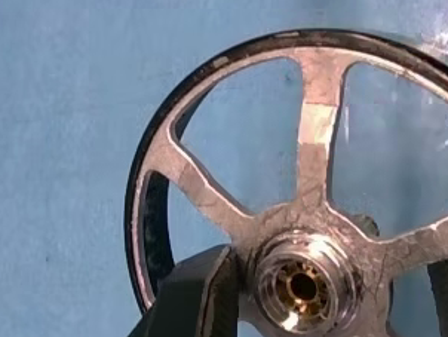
the hub located at [306, 293] grasp width	1.7 cm
